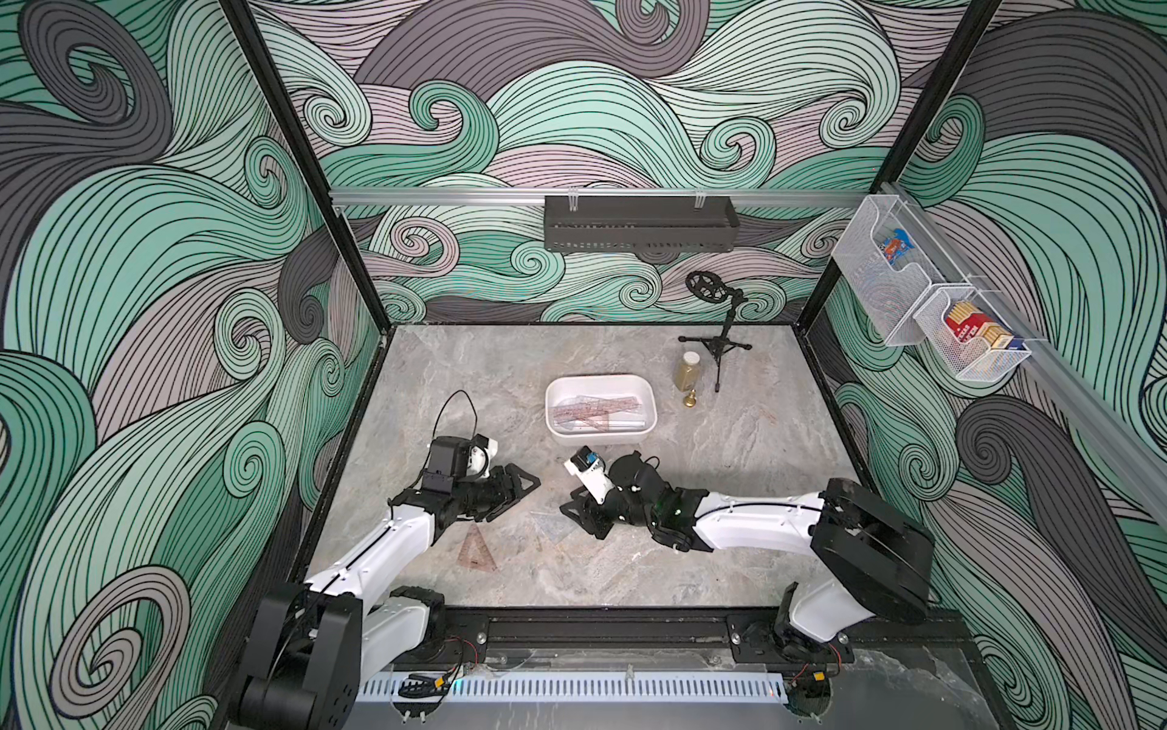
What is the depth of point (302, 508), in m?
0.913
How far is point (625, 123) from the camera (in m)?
0.872
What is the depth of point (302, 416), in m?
0.914
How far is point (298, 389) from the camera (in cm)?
90.0
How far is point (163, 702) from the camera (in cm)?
60.4
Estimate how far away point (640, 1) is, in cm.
73.1
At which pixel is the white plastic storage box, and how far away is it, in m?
(593, 409), 1.039 m
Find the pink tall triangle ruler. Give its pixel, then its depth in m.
(599, 422), 1.026 m
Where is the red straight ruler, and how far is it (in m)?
(583, 407), 1.046 m
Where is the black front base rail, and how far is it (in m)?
(443, 628), 0.681 m
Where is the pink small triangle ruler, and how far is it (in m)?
(475, 554), 0.843 m
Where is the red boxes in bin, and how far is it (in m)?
(969, 325), 0.671 m
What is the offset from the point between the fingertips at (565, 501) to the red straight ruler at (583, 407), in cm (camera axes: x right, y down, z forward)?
3.7, -15.2, 22.1
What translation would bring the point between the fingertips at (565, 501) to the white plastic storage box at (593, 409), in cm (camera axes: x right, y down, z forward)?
6.2, -14.7, 21.4
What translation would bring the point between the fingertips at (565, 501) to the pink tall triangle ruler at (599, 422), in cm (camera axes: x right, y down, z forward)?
7.5, -11.9, 20.1
